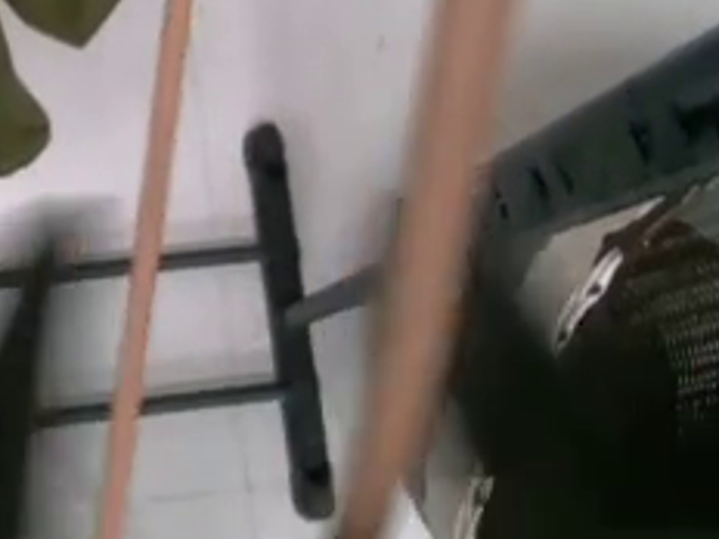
- Give the 3D distance separating the surface at (x=212, y=490) and the surface at (x=708, y=438). Report lengths in centimeters.
- around 50.3 cm
- how far away is the surface at (x=271, y=23) from the camera in this shot
Report lengths in centimeters.
- around 112.3 cm
- how much farther is the surface at (x=581, y=17) compared to the surface at (x=330, y=494)
Report lengths in centimeters.
- around 21.1 cm
- Depth to the surface at (x=708, y=438), please. Report lengths in centimeters.
- around 108.8 cm
- what is distance of the surface at (x=212, y=490) to the camera
Report lengths in centimeters.
- around 103.4 cm
- Let me know the depth of the surface at (x=252, y=394). Report lengths in centimeters.
- around 105.5 cm
- The surface at (x=243, y=267) from the surface at (x=330, y=494), distance, in centimeters?
- around 25.1 cm
